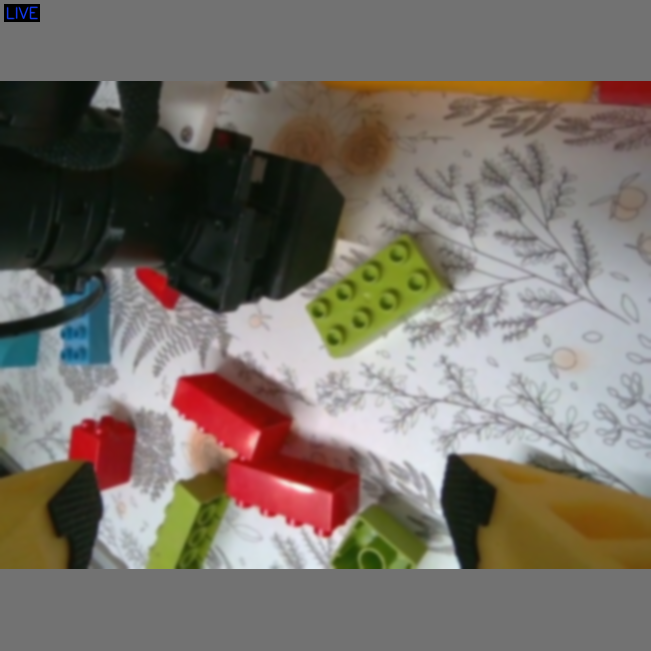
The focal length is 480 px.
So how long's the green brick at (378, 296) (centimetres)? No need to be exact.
6

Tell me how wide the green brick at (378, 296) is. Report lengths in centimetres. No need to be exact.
3

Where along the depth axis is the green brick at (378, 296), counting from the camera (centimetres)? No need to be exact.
23

